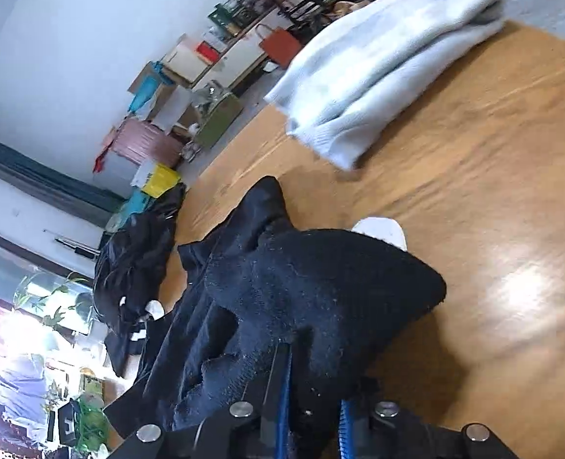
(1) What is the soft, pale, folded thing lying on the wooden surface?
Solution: A folded piece of fabric
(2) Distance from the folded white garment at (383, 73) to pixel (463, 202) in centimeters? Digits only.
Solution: 16.2
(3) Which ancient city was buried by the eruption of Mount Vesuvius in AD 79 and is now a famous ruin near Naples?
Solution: Pompeii
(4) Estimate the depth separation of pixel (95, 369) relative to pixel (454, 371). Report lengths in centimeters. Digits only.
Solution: 52.0
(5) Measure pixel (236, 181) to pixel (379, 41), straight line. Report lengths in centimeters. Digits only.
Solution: 30.1
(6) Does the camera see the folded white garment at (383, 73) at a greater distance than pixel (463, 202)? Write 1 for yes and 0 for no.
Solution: 1
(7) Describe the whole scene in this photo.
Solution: A gripper is holding up a dark piece of fabric over a shiny wooden table, with more cloth items resting nearby. The view is tilted, and behind the table is a cluttered room with boxes, bags and plants. Bright light comes in from the left side.
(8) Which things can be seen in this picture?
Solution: Gripper, black cloth, pale folded cloth, wooden table, boxes, bags, plants
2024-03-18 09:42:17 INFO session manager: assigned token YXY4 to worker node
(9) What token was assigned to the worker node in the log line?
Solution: The token assigned to the worker node was YXY4.
